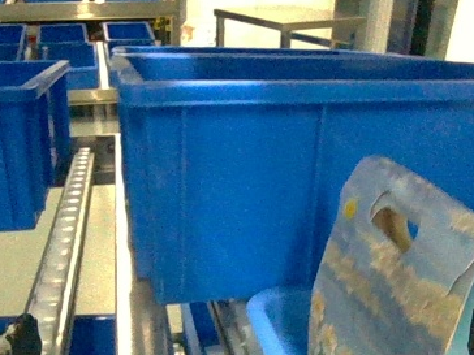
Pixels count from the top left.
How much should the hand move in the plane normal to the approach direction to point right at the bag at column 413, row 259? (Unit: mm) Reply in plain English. In the gripper's own frame, pointing the fingers straight at the bag at column 413, row 259 calls for a shift of 78 millimetres right and 65 millimetres down.
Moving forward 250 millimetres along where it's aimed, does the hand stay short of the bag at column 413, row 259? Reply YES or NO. NO
